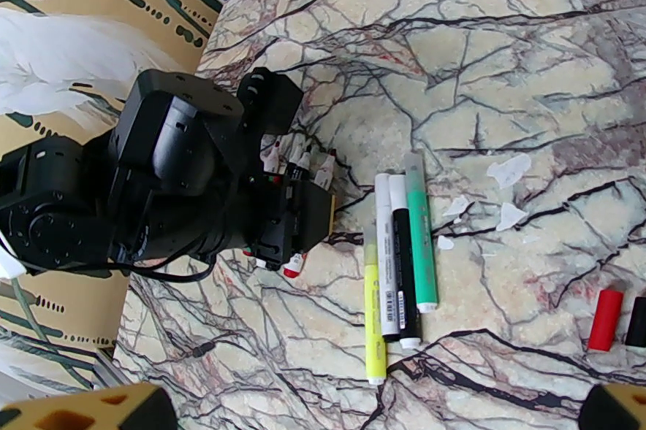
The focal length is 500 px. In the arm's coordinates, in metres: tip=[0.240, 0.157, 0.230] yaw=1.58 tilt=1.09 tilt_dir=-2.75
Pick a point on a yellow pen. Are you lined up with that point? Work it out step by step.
Yellow pen: pixel (371, 263)
Where the gripper would land, going straight down: (611, 362)
Gap right in the image ≈ -0.188 m
Gap up in the image ≈ 0.101 m
Image right, in the arm's axes = (cos(yaw), sin(yaw)) = (cos(1.58), sin(1.58)) = (-0.009, 1.000)
Image up, in the arm's axes = (-sin(yaw), cos(yaw)) = (-1.000, -0.009)
Move = gap right × image right + gap up × image up = -0.188 × (-0.009, 1.000) + 0.101 × (-1.000, -0.009) = (-0.099, -0.189) m
Goal = tip + move = (0.240, 0.157) + (-0.099, -0.189) = (0.141, -0.032) m
Length of the move = √((-0.099)² + (-0.189)²) = 0.213 m
Lined up (within 0.02 m)? 0.213 ≥ 0.02, so no
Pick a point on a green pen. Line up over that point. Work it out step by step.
Green pen: pixel (423, 255)
Where the gripper would land, going straight down: (611, 362)
Gap right in the image ≈ -0.132 m
Gap up in the image ≈ 0.096 m
Image right, in the arm's axes = (cos(yaw), sin(yaw)) = (cos(1.58), sin(1.58)) = (-0.009, 1.000)
Image up, in the arm's axes = (-sin(yaw), cos(yaw)) = (-1.000, -0.009)
Move = gap right × image right + gap up × image up = -0.132 × (-0.009, 1.000) + 0.096 × (-1.000, -0.009) = (-0.095, -0.133) m
Goal = tip + move = (0.240, 0.157) + (-0.095, -0.133) = (0.145, 0.024) m
Length of the move = √((-0.095)² + (-0.133)²) = 0.163 m
Lined up before moving (within 0.02 m)? 0.163 ≥ 0.02, so no
